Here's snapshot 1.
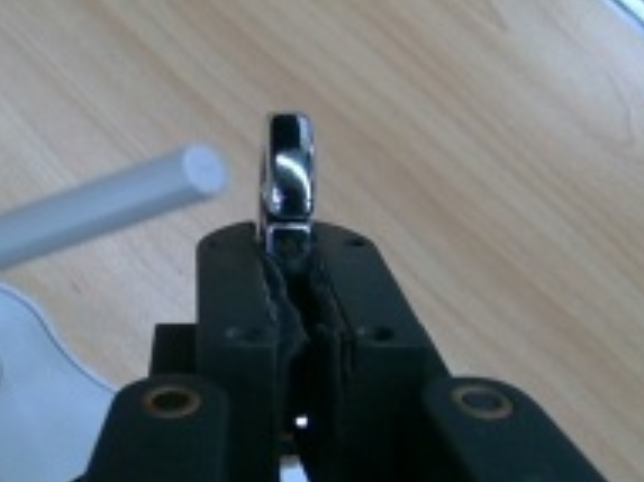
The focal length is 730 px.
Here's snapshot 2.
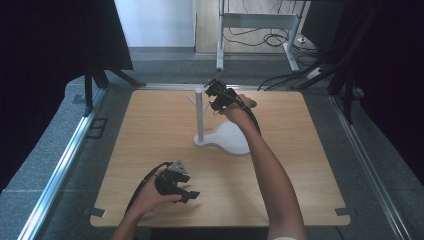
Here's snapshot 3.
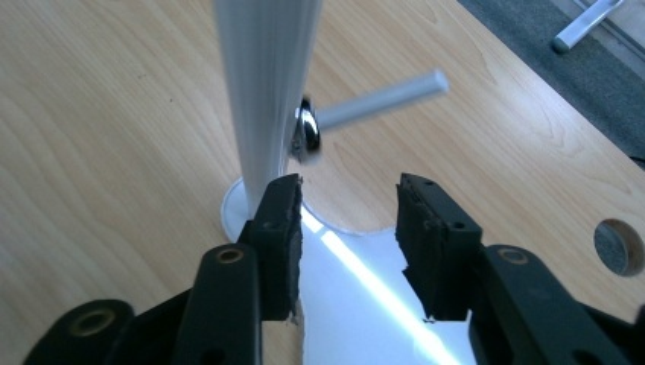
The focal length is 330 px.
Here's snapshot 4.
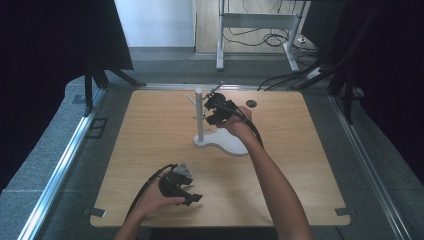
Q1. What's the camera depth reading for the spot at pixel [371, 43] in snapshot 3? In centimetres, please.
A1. 30.3cm

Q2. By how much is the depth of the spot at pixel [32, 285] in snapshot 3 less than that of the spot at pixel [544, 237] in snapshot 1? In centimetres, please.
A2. 9.1cm

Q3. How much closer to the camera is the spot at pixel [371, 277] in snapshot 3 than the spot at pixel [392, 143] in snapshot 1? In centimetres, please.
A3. 6.1cm

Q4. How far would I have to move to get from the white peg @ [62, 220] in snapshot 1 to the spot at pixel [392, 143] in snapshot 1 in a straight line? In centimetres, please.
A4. 20.3cm

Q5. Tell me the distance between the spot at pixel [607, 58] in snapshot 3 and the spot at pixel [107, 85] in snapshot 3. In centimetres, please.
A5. 153.3cm

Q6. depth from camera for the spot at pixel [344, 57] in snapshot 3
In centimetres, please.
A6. 29.4cm

